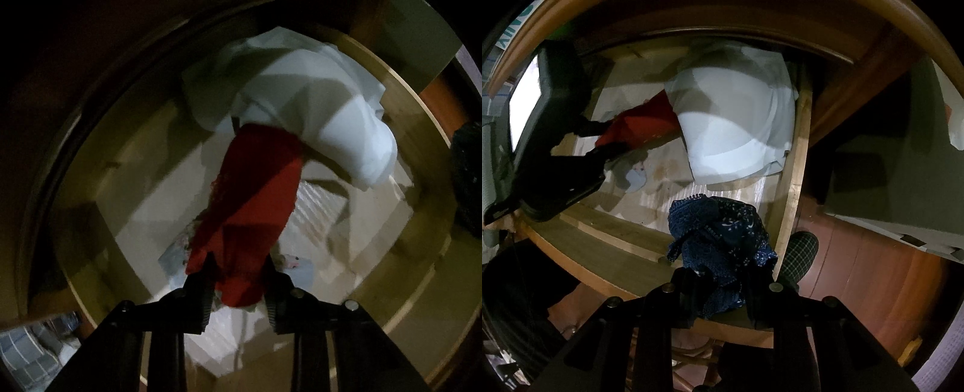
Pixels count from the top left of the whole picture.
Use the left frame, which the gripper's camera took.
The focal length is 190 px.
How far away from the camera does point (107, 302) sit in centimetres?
12.8

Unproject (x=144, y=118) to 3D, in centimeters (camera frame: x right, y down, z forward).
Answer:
(-10.0, -9.5, 16.3)

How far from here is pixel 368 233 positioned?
13.9 cm

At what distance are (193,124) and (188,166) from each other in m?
0.045

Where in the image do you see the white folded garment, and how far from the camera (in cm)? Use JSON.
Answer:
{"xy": [316, 113], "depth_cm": 9.3}

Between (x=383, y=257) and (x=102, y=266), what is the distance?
0.289 metres

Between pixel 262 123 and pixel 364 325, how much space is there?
0.125 m

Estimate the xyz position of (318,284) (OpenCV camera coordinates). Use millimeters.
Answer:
(71, 68, 143)

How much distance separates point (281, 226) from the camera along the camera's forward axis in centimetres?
10.7

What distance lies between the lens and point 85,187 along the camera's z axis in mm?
163

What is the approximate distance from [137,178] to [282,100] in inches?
6.22

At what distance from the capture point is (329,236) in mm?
145

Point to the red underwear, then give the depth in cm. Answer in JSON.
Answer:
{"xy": [256, 204], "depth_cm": 10.4}

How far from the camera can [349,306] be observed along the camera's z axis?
0.061 m

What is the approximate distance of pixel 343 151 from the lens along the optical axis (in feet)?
0.346

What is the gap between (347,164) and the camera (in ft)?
0.374

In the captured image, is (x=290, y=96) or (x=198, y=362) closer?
(x=290, y=96)

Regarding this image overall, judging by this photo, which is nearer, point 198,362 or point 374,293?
point 374,293

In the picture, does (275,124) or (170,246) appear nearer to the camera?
(275,124)
